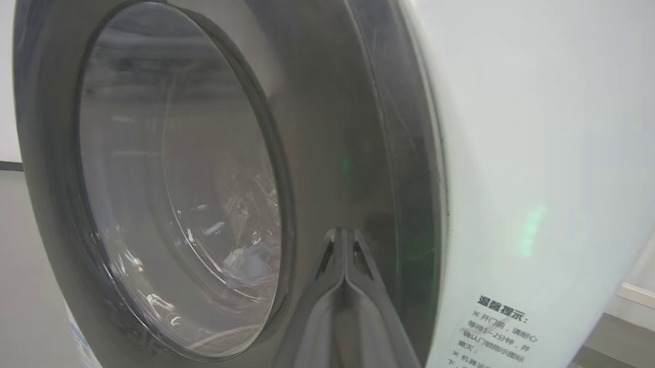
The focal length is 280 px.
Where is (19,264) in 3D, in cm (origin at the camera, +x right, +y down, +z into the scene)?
(-78.6, 20.6, 70.2)

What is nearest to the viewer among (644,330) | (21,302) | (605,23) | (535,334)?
(605,23)

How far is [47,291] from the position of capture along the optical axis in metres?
0.649

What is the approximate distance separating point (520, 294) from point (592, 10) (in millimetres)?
98

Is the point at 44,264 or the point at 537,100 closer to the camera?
the point at 537,100

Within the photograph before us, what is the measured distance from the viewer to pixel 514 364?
0.109 meters

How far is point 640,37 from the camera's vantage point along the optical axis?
7.8 centimetres

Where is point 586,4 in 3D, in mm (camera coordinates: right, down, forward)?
(81, -56, 83)

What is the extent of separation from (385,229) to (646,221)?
84 millimetres

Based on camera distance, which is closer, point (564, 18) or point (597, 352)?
point (564, 18)

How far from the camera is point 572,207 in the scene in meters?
0.093

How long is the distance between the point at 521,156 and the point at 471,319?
0.221 feet

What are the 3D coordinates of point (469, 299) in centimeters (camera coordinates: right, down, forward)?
(5.7, 4.6, 11.1)

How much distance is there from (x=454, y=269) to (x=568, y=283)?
38 mm

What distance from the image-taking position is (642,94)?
80 mm

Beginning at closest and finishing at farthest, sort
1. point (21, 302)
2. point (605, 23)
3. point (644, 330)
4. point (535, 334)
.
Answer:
point (605, 23), point (535, 334), point (21, 302), point (644, 330)

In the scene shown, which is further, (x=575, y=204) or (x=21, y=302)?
(x=21, y=302)

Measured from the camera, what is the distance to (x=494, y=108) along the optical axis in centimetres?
9.7

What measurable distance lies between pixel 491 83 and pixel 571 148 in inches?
1.34

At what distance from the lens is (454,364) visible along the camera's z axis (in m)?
0.118

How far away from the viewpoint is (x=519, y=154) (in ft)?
0.318

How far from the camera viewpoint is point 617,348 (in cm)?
77.9

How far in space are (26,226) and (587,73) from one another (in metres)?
1.255
